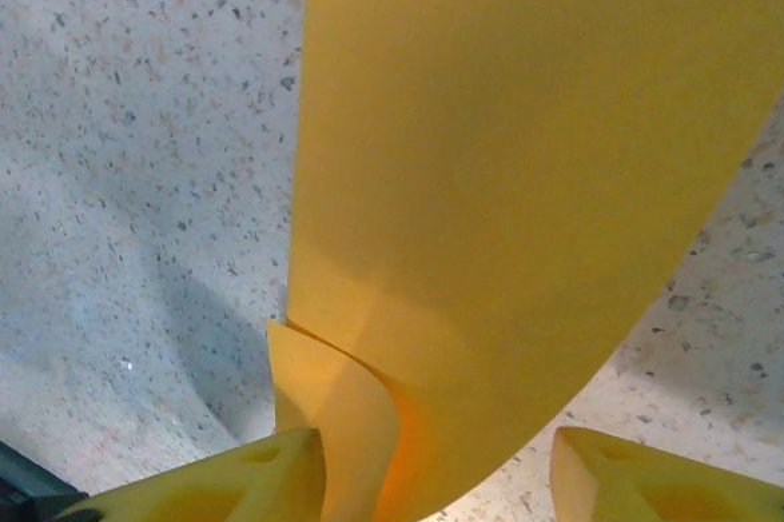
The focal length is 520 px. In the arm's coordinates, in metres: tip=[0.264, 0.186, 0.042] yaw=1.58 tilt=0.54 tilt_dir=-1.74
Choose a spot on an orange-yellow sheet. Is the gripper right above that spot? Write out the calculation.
Orange-yellow sheet: pixel (532, 108)
Where the gripper would land: (502, 375)
Gap right in the picture ≈ 0.004 m
Gap up in the picture ≈ 0.057 m
Picture right, in the arm's axes = (cos(yaw), sin(yaw)) = (cos(1.58), sin(1.58)) = (-0.009, 1.000)
Picture up, in the arm's axes = (-sin(yaw), cos(yaw)) = (-1.000, -0.009)
Move = gap right × picture right + gap up × picture up = 0.004 × (-0.009, 1.000) + 0.057 × (-1.000, -0.009) = (-0.057, 0.003) m
New position = tip + move = (0.264, 0.186) + (-0.057, 0.003) = (0.207, 0.189) m
Length of the move = √((-0.057)² + 0.003²) = 0.057 m
Lined up (within 0.02 m)? 0.057 ≥ 0.02, so no
